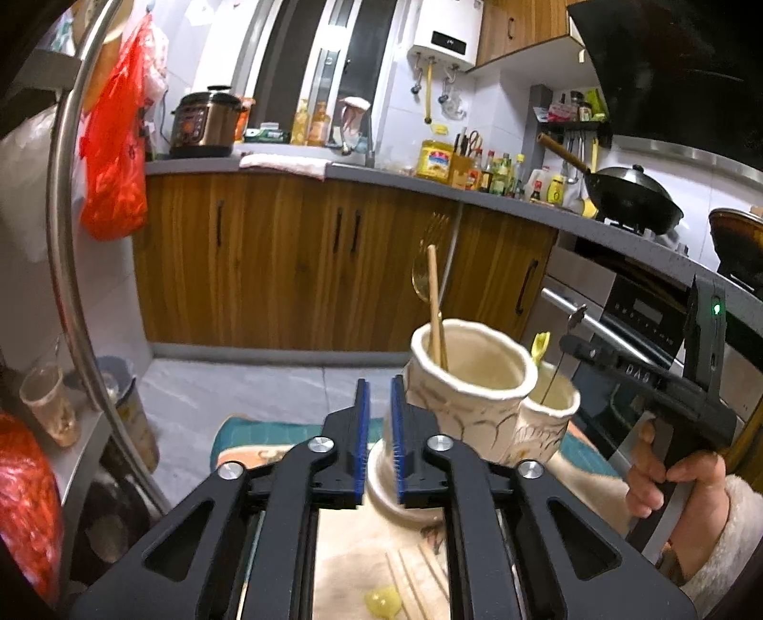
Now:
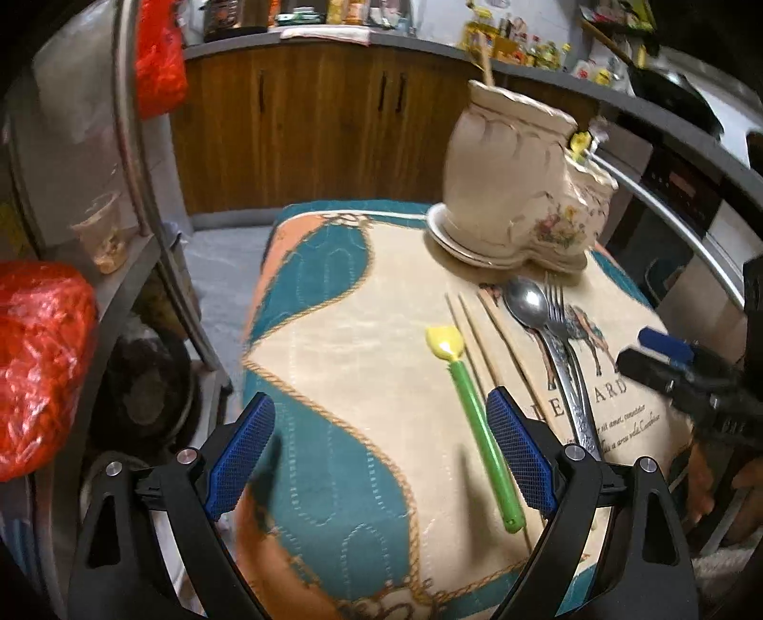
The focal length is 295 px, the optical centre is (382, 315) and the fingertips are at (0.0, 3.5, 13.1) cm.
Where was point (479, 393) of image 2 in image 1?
out of view
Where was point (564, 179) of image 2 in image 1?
[518, 429]
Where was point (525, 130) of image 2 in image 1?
[471, 420]
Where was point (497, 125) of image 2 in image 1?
[441, 415]
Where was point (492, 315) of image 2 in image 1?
[432, 568]
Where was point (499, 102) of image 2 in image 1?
[443, 389]
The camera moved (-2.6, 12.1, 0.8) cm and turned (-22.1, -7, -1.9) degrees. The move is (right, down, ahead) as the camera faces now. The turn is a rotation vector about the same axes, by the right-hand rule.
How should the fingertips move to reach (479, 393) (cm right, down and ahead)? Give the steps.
Match in image 1: out of view, so can't triangulate
Estimated depth ≈ 16.6 cm
Right of the camera ≈ 5.8 cm
Down from the camera ≈ 4.7 cm
From the fingertips = (right, down, depth) - fingertips = (5.8, 4.7, 16.6) - (0.0, 3.5, 13.1) = (5.8, 1.2, 3.5) cm
Between the fingers? no
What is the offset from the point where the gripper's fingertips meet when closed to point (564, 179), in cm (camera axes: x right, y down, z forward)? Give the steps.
Match in image 1: (518, 429)
Lens distortion: too large to triangulate
Estimated depth ≈ 18.4 cm
Right of the camera ≈ 14.6 cm
Down from the camera ≈ -10.9 cm
From the fingertips = (right, down, depth) - fingertips = (14.6, -10.9, 18.4) - (0.0, 3.5, 13.1) = (14.6, -14.4, 5.3) cm
Between the fingers? no
